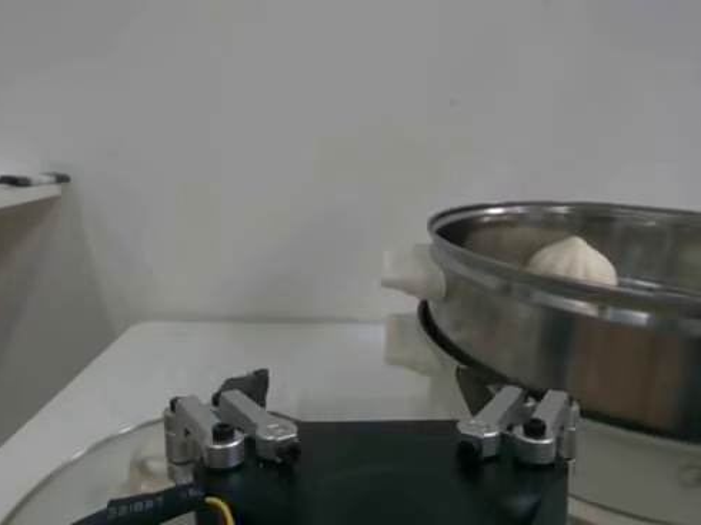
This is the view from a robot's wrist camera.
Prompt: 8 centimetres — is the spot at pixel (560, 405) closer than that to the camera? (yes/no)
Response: no

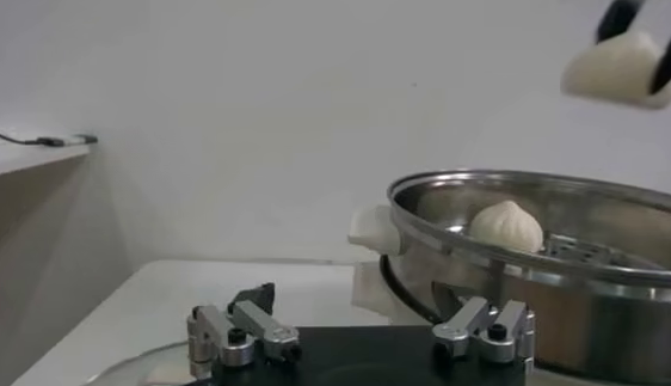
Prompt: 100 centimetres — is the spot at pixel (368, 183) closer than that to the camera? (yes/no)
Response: yes

